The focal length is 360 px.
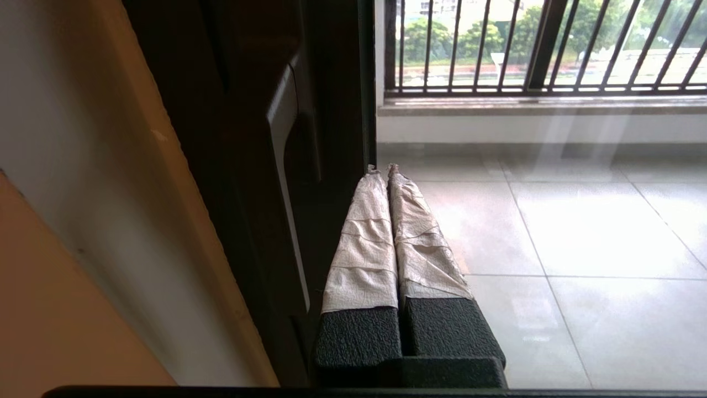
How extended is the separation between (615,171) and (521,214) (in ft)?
2.074

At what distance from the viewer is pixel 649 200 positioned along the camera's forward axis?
162.8 centimetres

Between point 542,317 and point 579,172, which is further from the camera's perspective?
point 579,172

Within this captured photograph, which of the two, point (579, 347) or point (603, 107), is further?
point (603, 107)

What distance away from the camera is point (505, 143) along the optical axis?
6.412 feet

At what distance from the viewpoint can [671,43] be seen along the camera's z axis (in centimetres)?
176.1

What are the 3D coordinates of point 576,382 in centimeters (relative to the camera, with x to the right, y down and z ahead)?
(67.1, 54.6, 107.5)

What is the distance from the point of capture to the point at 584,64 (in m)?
1.868

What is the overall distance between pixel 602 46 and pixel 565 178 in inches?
28.50

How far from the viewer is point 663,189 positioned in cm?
166.9

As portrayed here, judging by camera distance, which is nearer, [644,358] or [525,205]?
[644,358]

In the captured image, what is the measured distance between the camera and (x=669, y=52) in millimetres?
1792

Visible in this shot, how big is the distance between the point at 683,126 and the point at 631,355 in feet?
4.493

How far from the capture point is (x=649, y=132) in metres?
1.857

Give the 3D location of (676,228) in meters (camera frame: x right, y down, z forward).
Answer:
(1.367, 0.104, 1.502)

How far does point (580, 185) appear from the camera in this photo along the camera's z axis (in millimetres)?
1709

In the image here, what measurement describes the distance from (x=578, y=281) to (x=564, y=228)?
0.271 m

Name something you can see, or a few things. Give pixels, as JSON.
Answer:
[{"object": "short bar handle", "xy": [281, 165]}]
